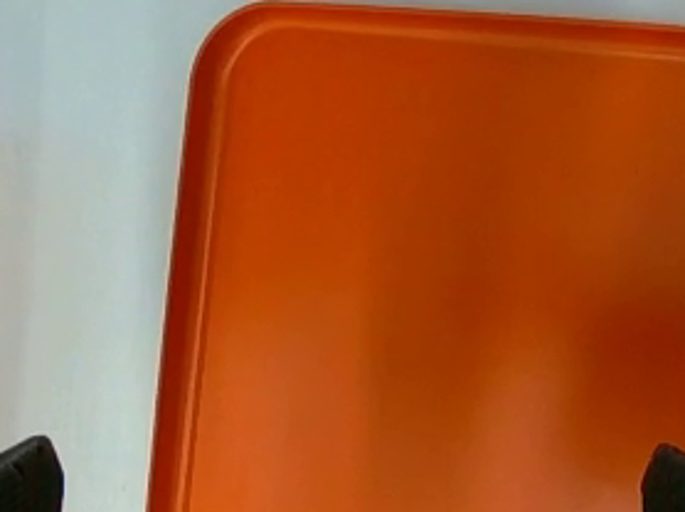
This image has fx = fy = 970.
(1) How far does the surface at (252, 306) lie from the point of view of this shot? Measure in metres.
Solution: About 0.266 metres
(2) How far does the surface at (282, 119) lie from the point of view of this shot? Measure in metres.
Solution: About 0.262 metres
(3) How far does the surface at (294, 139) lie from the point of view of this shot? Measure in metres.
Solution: About 0.260 metres
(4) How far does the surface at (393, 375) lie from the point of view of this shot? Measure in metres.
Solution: About 0.251 metres
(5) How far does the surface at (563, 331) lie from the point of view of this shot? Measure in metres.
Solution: About 0.234 metres
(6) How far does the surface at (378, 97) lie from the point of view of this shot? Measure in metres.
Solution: About 0.251 metres
